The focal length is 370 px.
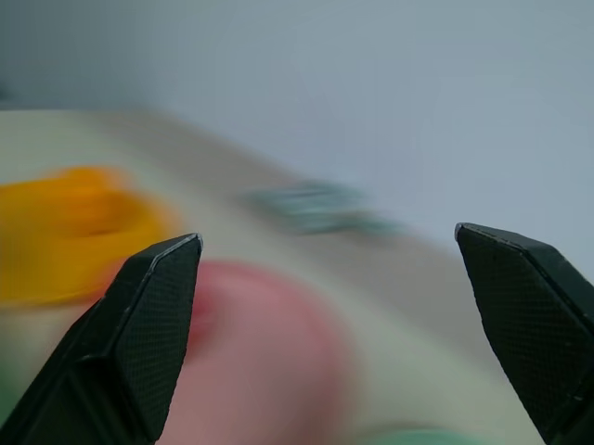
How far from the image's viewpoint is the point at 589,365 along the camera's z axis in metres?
0.058

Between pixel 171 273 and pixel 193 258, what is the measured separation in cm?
1.5

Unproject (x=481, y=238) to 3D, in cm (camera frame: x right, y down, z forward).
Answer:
(4.6, 0.4, 8.9)

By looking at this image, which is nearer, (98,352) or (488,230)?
(98,352)

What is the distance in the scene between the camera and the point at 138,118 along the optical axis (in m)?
0.830

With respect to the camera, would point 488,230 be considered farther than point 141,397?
Yes

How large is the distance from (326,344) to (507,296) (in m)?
0.247

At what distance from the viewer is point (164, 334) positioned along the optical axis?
0.242ft

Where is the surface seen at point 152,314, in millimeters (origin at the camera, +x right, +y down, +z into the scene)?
(-26, 18, 69)

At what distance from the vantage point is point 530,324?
71mm

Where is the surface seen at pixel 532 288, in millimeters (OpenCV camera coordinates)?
(46, 13, 70)

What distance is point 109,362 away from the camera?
0.056 metres

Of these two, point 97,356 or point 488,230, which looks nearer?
point 97,356

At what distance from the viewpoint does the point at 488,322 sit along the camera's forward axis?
0.283ft

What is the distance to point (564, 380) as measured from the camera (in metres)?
0.062

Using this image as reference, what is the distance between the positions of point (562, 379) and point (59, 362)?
0.083m

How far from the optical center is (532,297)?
2.75 inches

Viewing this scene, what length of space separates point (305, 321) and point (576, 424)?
275 millimetres

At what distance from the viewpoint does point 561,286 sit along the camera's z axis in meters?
0.065

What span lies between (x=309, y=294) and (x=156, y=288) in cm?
30.5

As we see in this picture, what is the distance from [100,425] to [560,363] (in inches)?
3.09
